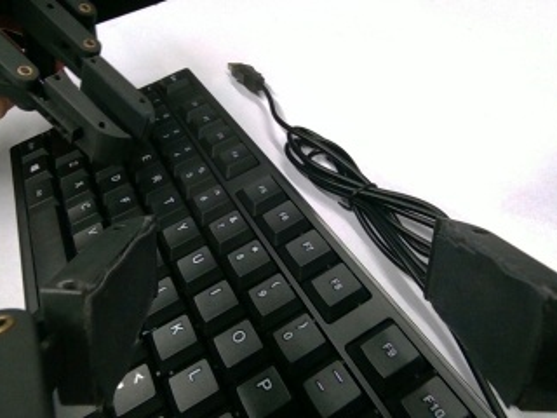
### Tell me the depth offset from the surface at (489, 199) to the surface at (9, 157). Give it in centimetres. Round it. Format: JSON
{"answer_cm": 6}

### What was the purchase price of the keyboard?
The purchase price of the keyboard cannot be determined from the photo.

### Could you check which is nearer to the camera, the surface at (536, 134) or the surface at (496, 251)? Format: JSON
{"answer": "surface at (496, 251)"}

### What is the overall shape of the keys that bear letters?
The keys that bear letters are roughly square.

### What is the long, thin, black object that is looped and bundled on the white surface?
A cable

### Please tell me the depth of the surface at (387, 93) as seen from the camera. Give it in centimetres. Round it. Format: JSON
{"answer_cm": 25}

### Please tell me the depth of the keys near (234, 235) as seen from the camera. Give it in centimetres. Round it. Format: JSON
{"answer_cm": 16}

